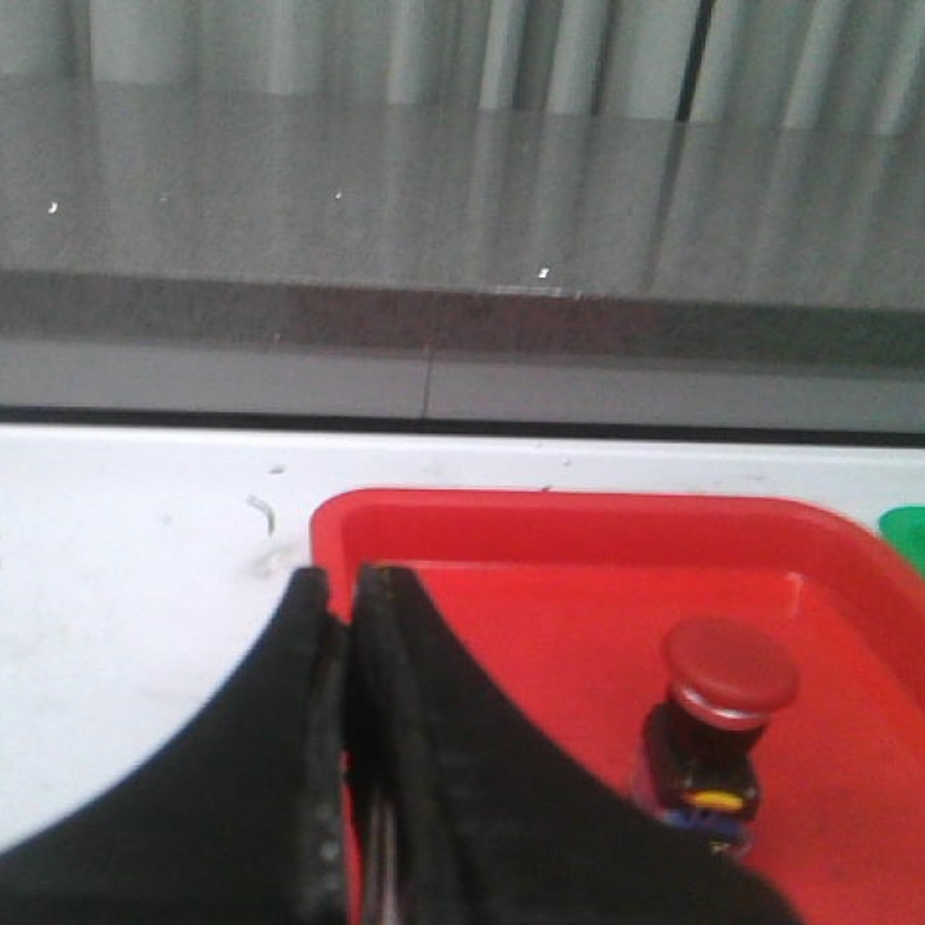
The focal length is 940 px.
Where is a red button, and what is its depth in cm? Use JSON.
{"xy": [735, 675], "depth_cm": 27.3}
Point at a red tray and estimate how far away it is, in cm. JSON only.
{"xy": [559, 588], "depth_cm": 43.2}
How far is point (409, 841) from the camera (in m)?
0.075
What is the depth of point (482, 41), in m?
1.101
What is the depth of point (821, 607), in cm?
43.2
